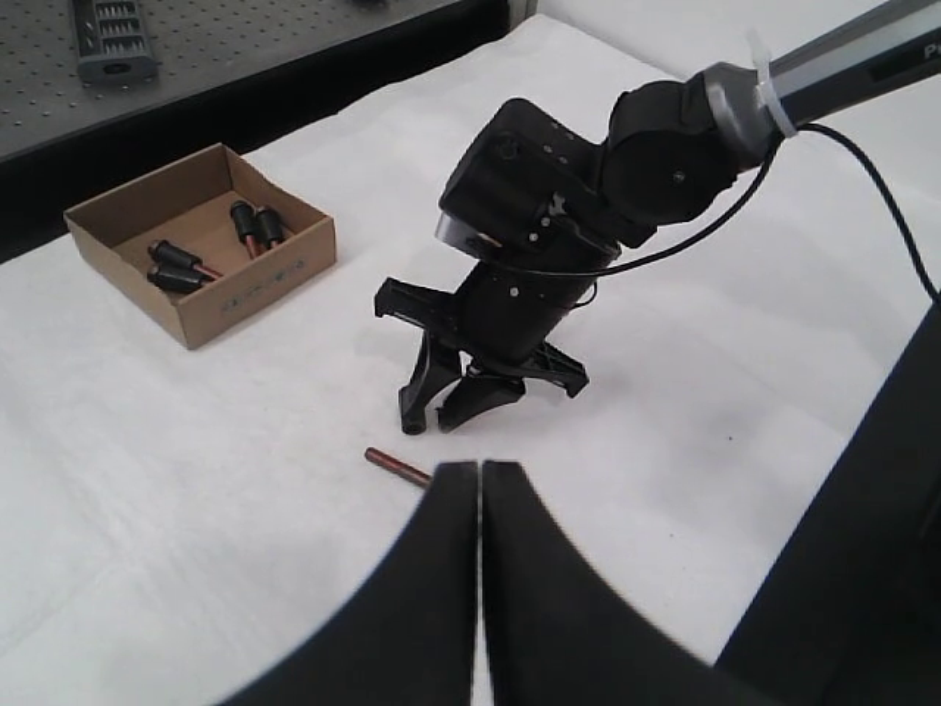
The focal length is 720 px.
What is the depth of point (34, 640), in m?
0.416
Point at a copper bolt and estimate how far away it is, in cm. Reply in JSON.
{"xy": [397, 466], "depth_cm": 50.2}
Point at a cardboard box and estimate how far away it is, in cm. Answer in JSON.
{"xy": [181, 202], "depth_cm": 66.0}
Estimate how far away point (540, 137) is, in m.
0.380
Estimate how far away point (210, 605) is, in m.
0.437
